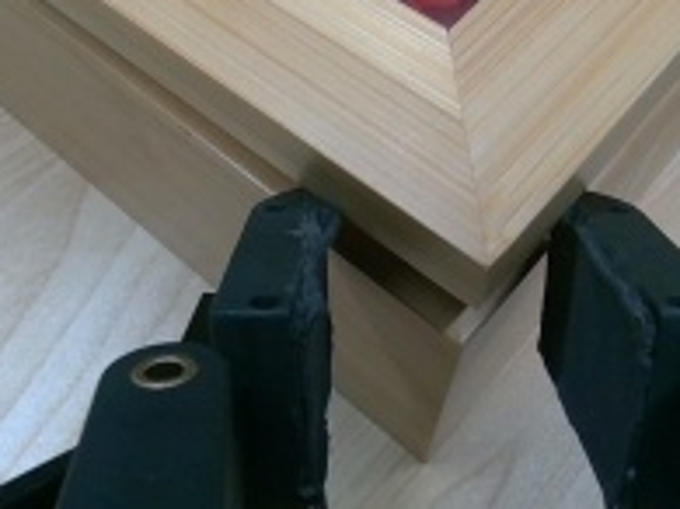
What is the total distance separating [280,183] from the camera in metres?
0.104

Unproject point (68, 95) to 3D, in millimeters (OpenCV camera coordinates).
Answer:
(-54, -32, 155)

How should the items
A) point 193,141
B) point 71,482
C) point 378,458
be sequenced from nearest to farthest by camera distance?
point 71,482, point 193,141, point 378,458

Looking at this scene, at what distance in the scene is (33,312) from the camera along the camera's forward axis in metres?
0.183

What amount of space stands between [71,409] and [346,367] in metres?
0.066

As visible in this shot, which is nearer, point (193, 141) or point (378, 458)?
point (193, 141)

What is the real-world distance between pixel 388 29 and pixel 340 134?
16 millimetres

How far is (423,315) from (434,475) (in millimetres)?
79

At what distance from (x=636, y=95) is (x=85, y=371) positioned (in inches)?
5.30

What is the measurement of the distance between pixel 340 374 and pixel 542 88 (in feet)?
0.272

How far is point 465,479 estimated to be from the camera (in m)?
0.161

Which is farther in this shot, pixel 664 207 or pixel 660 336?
pixel 664 207

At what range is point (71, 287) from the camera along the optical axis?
18.6cm

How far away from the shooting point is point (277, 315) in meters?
0.075

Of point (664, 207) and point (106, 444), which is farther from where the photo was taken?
point (664, 207)

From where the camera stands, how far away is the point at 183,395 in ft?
0.233

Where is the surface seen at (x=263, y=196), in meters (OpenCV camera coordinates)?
(-0.010, -0.008, 0.106)

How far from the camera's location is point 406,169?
88mm

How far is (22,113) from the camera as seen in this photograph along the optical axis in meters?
0.197

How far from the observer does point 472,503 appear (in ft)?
0.522

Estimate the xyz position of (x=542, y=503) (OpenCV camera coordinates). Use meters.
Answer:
(0.043, 0.053, 0.158)

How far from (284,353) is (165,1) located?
5.2 cm

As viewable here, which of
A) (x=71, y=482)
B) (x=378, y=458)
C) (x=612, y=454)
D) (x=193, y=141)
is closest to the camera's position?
(x=71, y=482)
